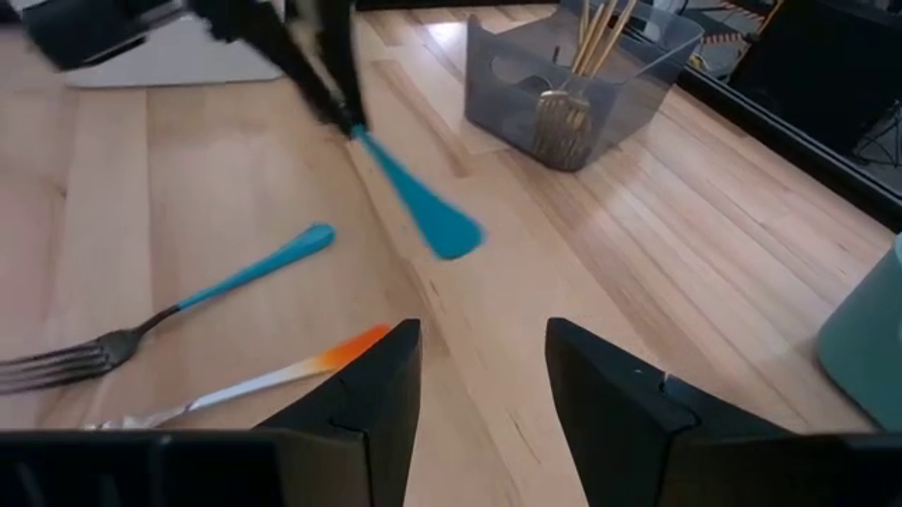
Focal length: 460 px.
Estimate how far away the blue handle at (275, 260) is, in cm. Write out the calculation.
Physical span ≈ 8.0 cm
Edges: (212, 298), (332, 228)
Span in the image = √((332 - 212)² + (298 - 228)²) = 139 px
Distance from the camera = focal length · physical span / span in the image = 460 · 8.0 / 139 = 26.5 cm
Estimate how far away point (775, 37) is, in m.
1.914
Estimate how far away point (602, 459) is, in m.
0.079
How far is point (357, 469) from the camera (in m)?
0.052
